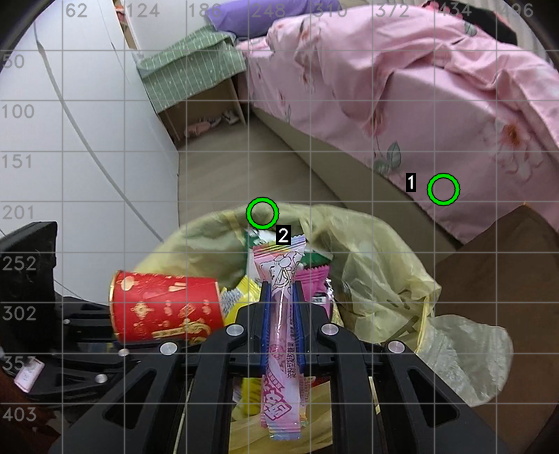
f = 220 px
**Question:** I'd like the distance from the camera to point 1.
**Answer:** roughly 11.9 inches

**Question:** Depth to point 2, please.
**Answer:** roughly 7.9 inches

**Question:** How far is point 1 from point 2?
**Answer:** roughly 13.1 inches

